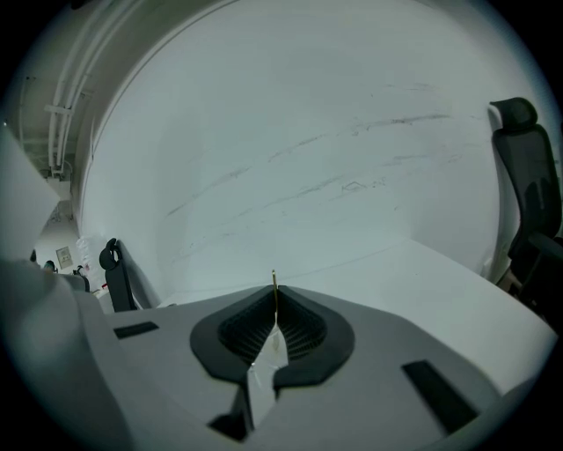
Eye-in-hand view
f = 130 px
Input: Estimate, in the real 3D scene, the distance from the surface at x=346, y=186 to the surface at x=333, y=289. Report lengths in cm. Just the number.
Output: 27.2
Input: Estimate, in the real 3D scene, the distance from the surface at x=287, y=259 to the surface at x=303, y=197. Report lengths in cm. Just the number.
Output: 16.7
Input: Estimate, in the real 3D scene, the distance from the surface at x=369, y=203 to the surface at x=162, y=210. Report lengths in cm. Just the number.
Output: 67.1
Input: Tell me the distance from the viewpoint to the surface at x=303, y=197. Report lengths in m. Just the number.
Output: 0.313
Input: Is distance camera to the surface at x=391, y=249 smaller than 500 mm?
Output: Yes
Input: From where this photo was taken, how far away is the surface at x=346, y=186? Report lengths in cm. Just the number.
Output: 29.0
